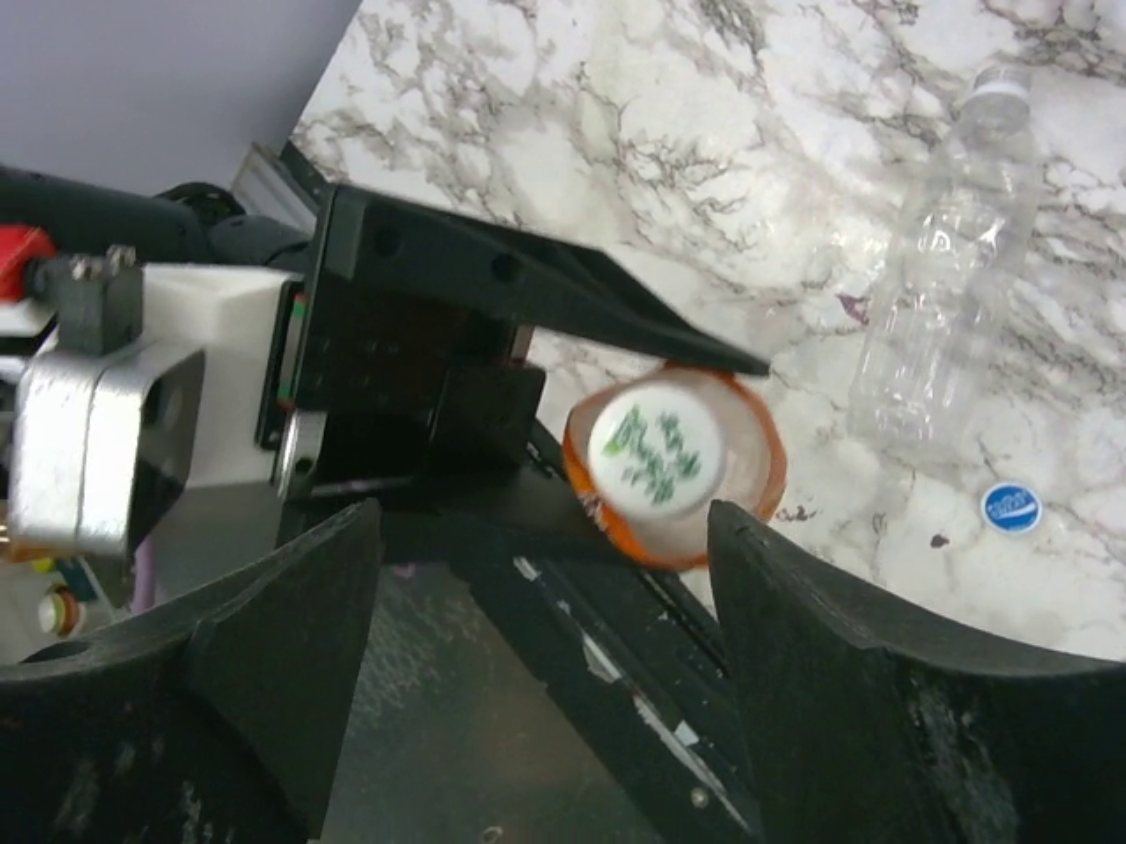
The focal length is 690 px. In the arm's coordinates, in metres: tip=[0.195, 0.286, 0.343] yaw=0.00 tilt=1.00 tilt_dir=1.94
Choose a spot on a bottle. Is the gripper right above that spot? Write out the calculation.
Bottle: at (963, 232)
Where the gripper would land: (822, 467)
Error right in the picture ≈ 0.083 m
Error up in the picture ≈ 0.133 m
Picture right, in the arm's axes = (cos(yaw), sin(yaw)) = (cos(0.00), sin(0.00)) = (1.000, 0.000)
Picture up, in the arm's axes = (-sin(yaw), cos(yaw)) = (0.000, 1.000)
Move = error right × picture right + error up × picture up = 0.083 × (1.000, 0.000) + 0.133 × (0.000, 1.000) = (0.083, 0.133) m
Target = tip + move = (0.195, 0.286) + (0.083, 0.133) = (0.278, 0.419) m
Length of the move = √(0.083² + 0.133²) = 0.157 m
Lined up (within 0.02 m)? 0.157 ≥ 0.02, so no
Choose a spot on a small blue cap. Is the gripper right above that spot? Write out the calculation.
Small blue cap: at (1010, 505)
Where the gripper would land: (822, 467)
Error right in the picture ≈ 0.100 m
Error up in the picture ≈ -0.020 m
Picture right, in the arm's axes = (cos(yaw), sin(yaw)) = (cos(0.00), sin(0.00)) = (1.000, 0.000)
Picture up, in the arm's axes = (-sin(yaw), cos(yaw)) = (0.000, 1.000)
Move = error right × picture right + error up × picture up = 0.100 × (1.000, 0.000) + (-0.020) × (0.000, 1.000) = (0.100, -0.020) m
Target = tip + move = (0.195, 0.286) + (0.100, -0.020) = (0.295, 0.266) m
Length of the move = √(0.100² + (-0.020)²) = 0.102 m
Lined up (within 0.02 m)? 0.102 ≥ 0.02, so no
